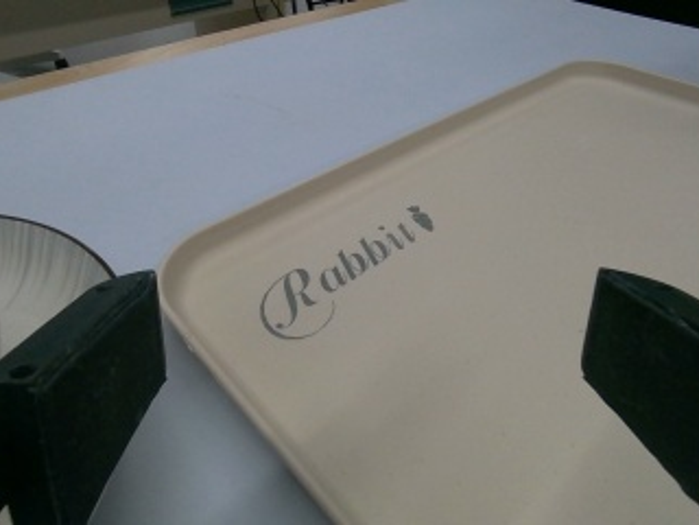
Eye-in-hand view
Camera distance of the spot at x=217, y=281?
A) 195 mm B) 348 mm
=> A
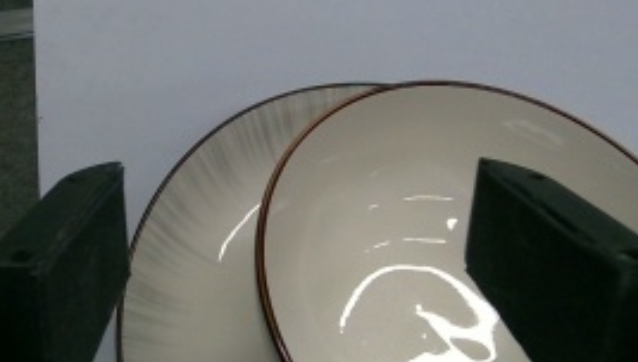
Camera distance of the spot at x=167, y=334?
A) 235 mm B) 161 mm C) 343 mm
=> B
